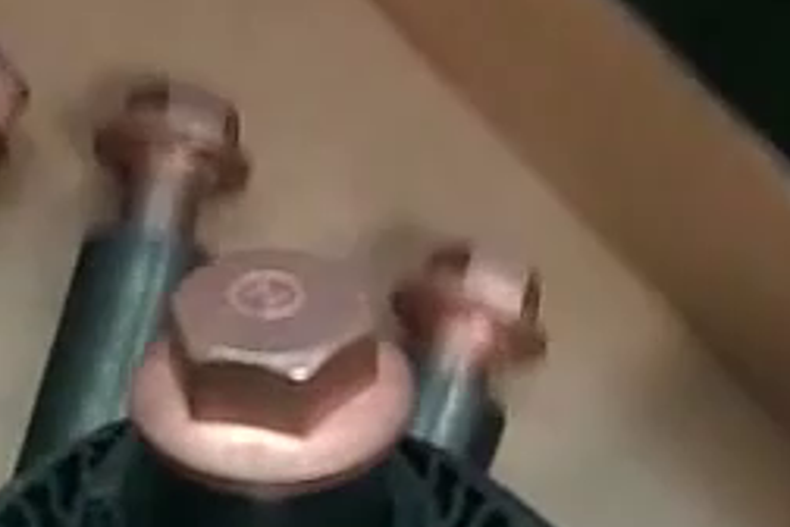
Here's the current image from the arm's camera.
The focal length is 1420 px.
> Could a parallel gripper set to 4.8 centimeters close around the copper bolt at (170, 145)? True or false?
true
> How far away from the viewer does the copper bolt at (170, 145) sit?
19.2 centimeters
